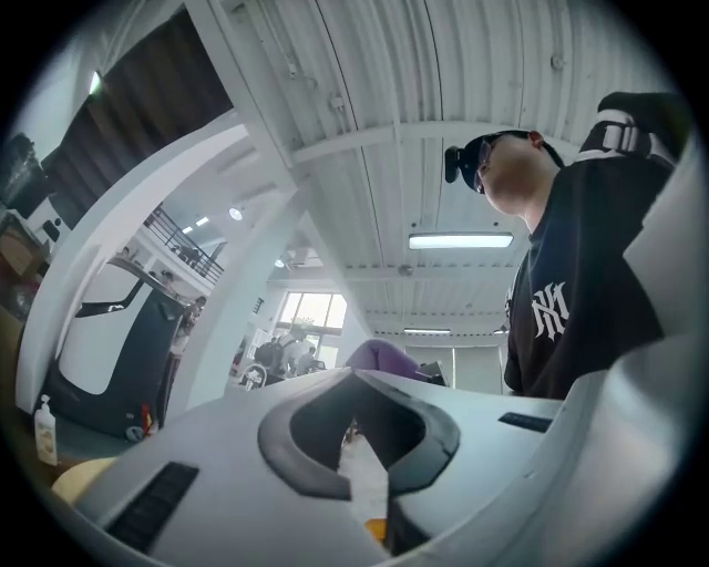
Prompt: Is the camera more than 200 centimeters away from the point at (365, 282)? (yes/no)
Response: Yes

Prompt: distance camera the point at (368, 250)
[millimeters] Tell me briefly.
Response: The camera is separated from the point at (368, 250) by 2403 millimeters.

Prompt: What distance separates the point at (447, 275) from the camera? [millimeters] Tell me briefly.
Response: Looking through the camera, the point at (447, 275) is about 2333 millimeters away.

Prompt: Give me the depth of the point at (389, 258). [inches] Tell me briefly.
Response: From the viewpoint of this photo, the point at (389, 258) is 97.4 inches away.

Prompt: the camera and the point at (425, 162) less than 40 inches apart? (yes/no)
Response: No

